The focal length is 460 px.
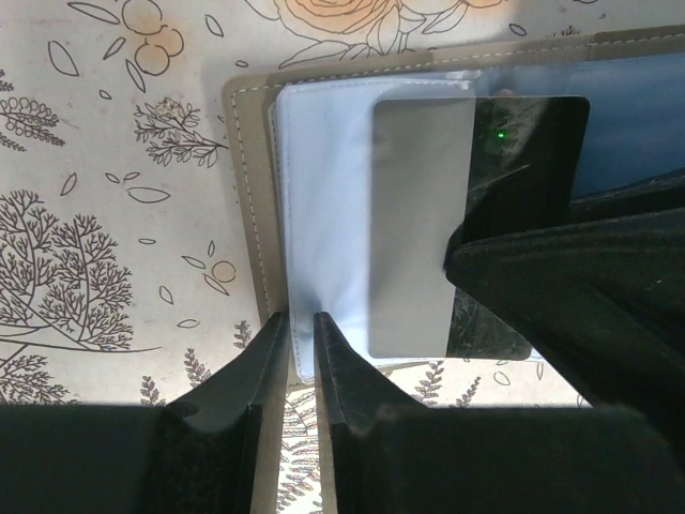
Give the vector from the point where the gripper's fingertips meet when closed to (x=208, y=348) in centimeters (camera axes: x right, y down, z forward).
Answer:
(-3.1, 1.0, 0.1)

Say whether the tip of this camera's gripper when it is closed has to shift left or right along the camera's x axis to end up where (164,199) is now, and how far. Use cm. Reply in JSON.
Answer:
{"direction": "left", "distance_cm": 3.8}

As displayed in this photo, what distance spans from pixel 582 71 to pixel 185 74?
4.16 inches

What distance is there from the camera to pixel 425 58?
0.131 meters

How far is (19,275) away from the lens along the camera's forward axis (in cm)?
12.6

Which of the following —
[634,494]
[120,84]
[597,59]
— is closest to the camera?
[634,494]

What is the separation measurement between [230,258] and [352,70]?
0.065m

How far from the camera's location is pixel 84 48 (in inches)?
4.31

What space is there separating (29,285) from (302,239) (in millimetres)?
82

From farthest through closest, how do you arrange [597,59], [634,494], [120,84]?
[597,59] → [120,84] → [634,494]

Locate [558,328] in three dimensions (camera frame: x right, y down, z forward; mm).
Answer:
(54, 18, 119)

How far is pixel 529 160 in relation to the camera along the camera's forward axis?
0.130 metres

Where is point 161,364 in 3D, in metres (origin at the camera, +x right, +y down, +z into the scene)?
(-0.060, 0.036, 0.148)

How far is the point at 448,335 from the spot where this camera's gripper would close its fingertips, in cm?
4.9

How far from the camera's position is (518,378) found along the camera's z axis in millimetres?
188

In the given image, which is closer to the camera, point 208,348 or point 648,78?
point 648,78

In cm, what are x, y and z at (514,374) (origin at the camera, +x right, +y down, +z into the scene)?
(6.8, 4.6, 18.7)

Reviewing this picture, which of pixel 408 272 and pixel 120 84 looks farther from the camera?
pixel 408 272

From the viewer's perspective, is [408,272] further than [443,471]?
Yes

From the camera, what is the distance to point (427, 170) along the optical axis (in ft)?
0.431

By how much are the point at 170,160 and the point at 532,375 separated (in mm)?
158

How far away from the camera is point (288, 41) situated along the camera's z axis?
0.396 feet

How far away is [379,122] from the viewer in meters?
0.127

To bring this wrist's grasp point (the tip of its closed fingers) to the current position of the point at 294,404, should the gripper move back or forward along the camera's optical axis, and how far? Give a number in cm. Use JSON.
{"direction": "forward", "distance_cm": 1.8}

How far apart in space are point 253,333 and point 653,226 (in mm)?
112

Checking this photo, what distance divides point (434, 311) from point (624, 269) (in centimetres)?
5.9

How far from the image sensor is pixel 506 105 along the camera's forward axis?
12.5 centimetres
